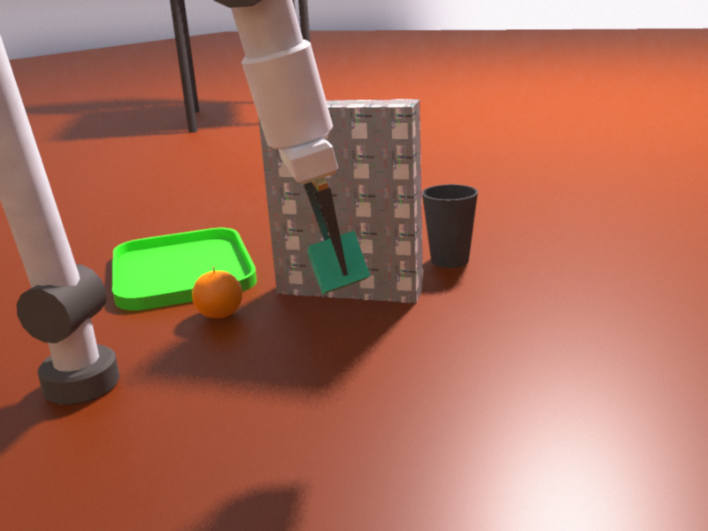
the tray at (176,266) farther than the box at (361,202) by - 20.7 cm
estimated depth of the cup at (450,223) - 106.5 cm
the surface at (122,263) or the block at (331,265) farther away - The surface at (122,263)
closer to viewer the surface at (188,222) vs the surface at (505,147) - The surface at (188,222)
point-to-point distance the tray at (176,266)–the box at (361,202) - 37.6 cm
